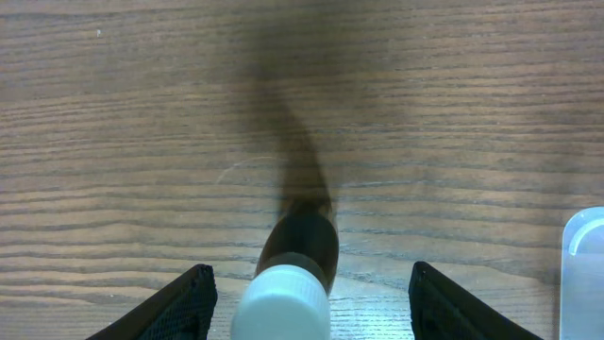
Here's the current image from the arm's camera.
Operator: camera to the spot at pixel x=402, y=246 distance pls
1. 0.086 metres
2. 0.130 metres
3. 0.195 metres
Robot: 3.
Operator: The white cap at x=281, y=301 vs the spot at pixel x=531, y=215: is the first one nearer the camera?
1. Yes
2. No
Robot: 1.
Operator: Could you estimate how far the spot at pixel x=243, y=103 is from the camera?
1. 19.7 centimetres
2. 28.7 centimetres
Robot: 1.
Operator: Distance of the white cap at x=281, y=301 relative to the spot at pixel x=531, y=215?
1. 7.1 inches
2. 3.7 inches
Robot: 1.
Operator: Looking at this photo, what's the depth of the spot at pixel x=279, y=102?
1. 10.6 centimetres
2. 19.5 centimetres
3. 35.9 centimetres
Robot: 2.
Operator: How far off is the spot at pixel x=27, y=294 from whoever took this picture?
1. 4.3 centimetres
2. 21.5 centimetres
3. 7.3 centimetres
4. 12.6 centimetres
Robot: 2.
